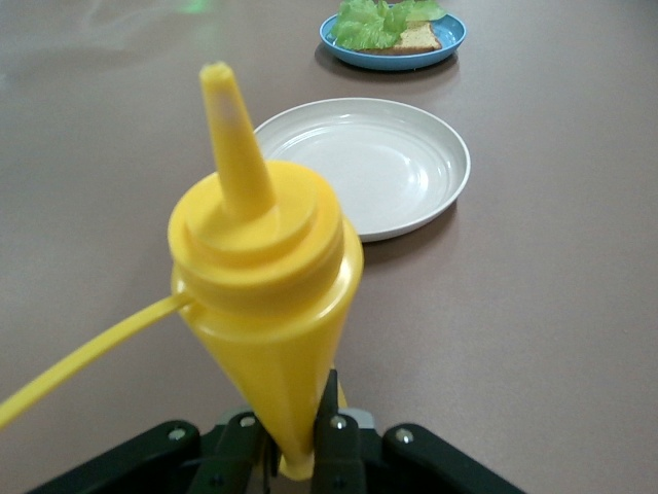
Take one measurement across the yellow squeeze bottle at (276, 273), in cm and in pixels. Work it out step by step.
Real span ≈ 4.1 cm
Opposite edges: (170, 252), (354, 290)
Span in pixels = √((354 - 170)² + (290 - 252)²) = 188 px
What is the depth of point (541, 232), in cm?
30.3
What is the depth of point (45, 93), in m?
0.501
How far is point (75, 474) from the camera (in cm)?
9.5
